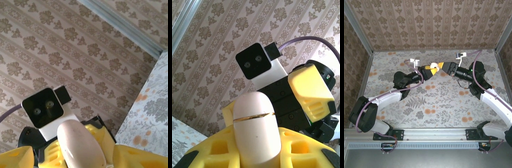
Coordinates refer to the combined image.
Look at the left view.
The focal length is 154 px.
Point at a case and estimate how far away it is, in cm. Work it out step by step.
Pixel: (82, 153)
Edges: (66, 163), (100, 148)
Span in the image = √((100 − 66)² + (163 − 148)²) = 37 px
Physical span ≈ 2.4 cm
Distance = focal length × physical span / span in the image = 154 × 2.4 / 37 = 10.0 cm
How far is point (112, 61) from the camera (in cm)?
78.4
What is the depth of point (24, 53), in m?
0.708
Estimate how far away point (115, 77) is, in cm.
79.2
